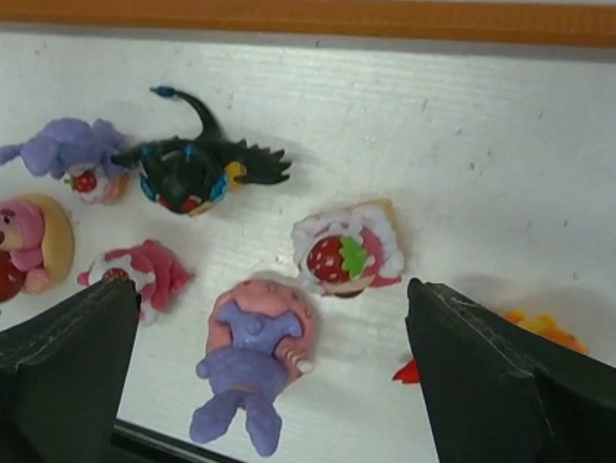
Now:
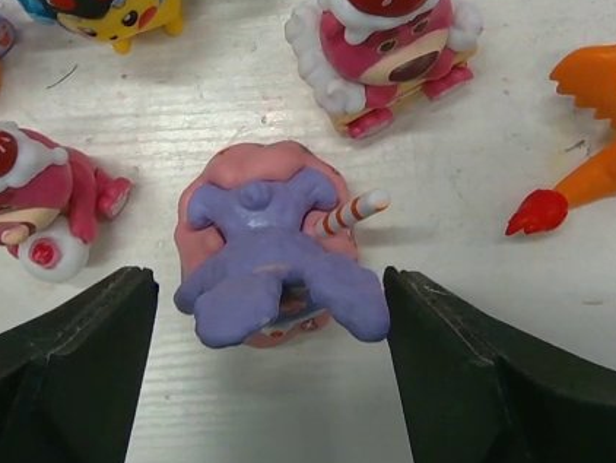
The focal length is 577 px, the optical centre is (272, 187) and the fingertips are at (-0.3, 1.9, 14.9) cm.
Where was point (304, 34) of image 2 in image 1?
[300, 242]
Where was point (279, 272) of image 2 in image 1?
[242, 394]
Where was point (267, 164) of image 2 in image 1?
[266, 305]
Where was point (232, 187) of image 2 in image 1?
[244, 312]
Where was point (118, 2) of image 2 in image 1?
[195, 209]
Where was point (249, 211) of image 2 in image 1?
[247, 333]
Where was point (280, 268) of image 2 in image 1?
[245, 389]
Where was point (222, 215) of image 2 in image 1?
[234, 326]
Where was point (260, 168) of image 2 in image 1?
[261, 307]
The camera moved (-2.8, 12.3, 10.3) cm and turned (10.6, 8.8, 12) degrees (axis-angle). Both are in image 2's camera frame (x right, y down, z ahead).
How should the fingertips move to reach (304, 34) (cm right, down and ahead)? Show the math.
In image 1: (300, 242)
Lens distortion: small
With the camera's turn undone = (300, 242) rotated by (-10.6, -8.8, -12) degrees = (234, 355)
Disparity in y = 355 - 34 = 321 px
Pixels from centre = 355 - 187 = 168 px
Depth = (focal length * move down - pixels from centre * move ahead) / disparity = (577 * 12.3 - 168 * 10.3) / 321 = (7097.1 - 1730.4) / 321 = 5366.7 / 321 = 16.7 cm
Right of the camera = (x - centre x) * depth / focal length = (304 - 272) * 16.7 / 577 = 0.9 cm
Down from the camera = (y - centre y) * depth / focal length = (34 - 187) * 16.7 / 577 = -4.4 cm
From the fingertips = (right, down, depth) - fingertips = (0.9, -4.4, 16.7) - (-0.3, 1.9, 14.9) = (1.2, -6.3, 1.8) cm
Between the fingers? no
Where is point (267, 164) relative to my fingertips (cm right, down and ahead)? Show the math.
In image 1: (266, 305)
Lens distortion: small
With the camera's turn undone = (266, 305) rotated by (-10.6, -8.8, -12) degrees = (212, 431)
Disparity in y = 431 - 164 = 267 px
Pixels from centre = 431 - 187 = 244 px
Depth = (focal length * move down - pixels from centre * move ahead) / disparity = (577 * 12.3 - 244 * 10.3) / 267 = (7097.1 - 2513.2) / 267 = 4583.9 / 267 = 17.2 cm
Right of the camera = (x - centre x) * depth / focal length = (267 - 272) * 17.2 / 577 = -0.1 cm
Down from the camera = (y - centre y) * depth / focal length = (164 - 187) * 17.2 / 577 = -0.7 cm
From the fingertips = (right, down, depth) - fingertips = (-0.1, -0.7, 17.2) - (-0.3, 1.9, 14.9) = (0.2, -2.6, 2.3) cm
Between the fingers? no
